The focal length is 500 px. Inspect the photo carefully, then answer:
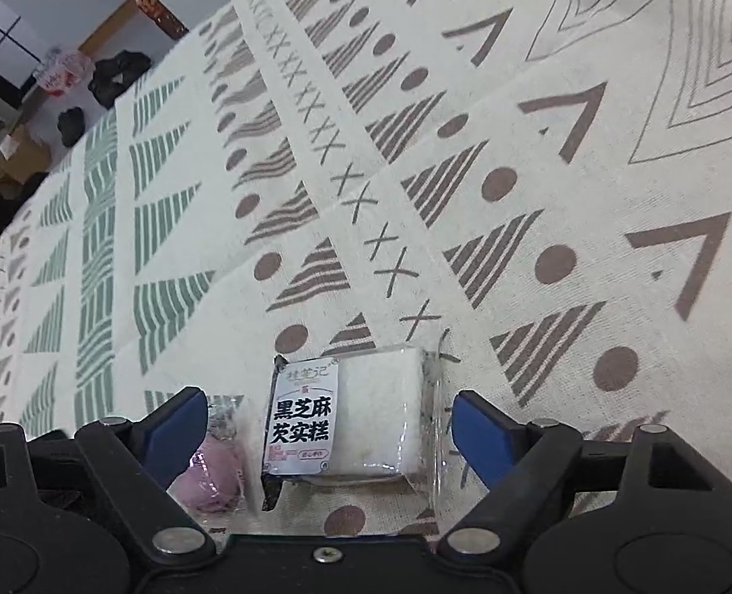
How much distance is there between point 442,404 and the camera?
18.5 cm

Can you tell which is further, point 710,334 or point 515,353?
point 515,353

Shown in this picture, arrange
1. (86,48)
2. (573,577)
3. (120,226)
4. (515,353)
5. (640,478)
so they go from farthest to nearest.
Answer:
(86,48)
(120,226)
(515,353)
(640,478)
(573,577)

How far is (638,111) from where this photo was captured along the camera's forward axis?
0.18 metres

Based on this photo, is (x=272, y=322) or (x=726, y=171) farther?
(x=272, y=322)

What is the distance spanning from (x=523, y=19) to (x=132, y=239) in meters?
0.30

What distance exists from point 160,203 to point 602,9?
0.32m

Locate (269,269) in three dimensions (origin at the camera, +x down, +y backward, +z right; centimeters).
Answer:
(-1.4, -26.1, -5.1)

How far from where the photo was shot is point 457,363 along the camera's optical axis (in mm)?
190

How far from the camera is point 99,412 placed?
0.947ft

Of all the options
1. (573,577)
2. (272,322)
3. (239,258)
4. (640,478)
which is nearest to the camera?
(573,577)

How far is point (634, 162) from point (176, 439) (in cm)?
19.1

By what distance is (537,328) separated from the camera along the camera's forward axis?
0.18m

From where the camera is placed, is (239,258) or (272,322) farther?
(239,258)

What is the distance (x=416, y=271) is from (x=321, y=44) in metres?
0.20

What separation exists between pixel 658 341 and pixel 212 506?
0.627ft

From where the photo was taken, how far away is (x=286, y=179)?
0.28 metres

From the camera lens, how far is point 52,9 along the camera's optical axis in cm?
185.2

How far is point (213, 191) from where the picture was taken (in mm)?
312

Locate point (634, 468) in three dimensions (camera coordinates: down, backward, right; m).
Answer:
(0.029, -0.073, 0.046)

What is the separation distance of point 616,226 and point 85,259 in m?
0.40

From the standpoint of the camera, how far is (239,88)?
1.137 feet

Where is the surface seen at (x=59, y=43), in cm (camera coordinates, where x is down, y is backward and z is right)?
(-132.7, -202.1, -158.6)
